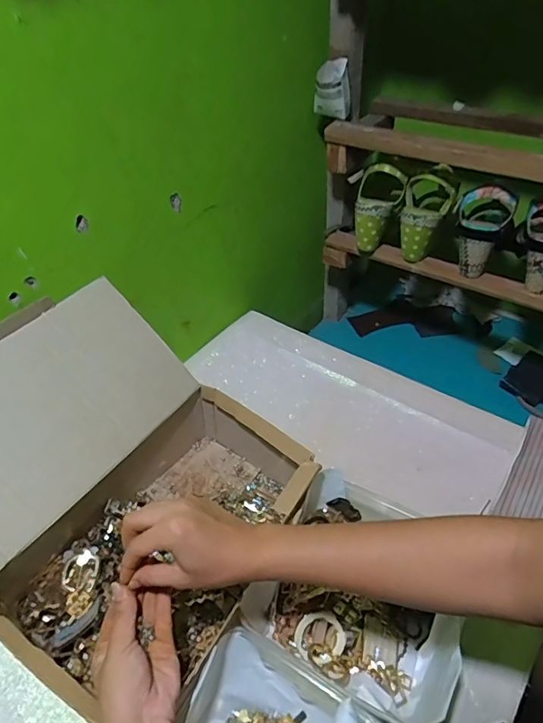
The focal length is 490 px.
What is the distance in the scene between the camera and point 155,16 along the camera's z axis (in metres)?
0.57

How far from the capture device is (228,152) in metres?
0.79

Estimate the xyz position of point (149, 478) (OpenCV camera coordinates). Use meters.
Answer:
(-0.163, 0.157, 0.653)

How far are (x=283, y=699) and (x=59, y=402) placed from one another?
1.283 ft

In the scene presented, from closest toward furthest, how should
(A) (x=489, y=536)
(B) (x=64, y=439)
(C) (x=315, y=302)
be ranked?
(A) (x=489, y=536) → (B) (x=64, y=439) → (C) (x=315, y=302)

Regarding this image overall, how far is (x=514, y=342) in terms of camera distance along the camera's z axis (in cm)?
106.7

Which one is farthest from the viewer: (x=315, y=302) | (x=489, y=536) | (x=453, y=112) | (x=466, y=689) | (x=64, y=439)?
(x=315, y=302)

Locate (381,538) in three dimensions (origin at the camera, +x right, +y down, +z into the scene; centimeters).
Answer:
(8.6, 13.9, 38.3)

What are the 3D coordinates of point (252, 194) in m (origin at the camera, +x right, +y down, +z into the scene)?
(-0.035, -0.301, 0.877)

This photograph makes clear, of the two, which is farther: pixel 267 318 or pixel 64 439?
pixel 267 318

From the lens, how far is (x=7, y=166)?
1.691ft

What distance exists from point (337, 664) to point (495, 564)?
9.17 inches

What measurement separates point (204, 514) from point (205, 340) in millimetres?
492

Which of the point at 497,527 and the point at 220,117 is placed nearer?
the point at 497,527

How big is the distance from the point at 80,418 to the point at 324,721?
1.323 ft

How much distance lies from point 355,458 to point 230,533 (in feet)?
1.09

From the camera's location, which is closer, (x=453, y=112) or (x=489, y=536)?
(x=489, y=536)

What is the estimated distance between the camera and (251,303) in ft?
3.30

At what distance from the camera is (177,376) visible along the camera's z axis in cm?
63.3

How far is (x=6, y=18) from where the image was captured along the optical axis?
44.7 centimetres

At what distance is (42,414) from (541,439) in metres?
0.65

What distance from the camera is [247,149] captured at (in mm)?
812

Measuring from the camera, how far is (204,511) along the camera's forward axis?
0.41 metres
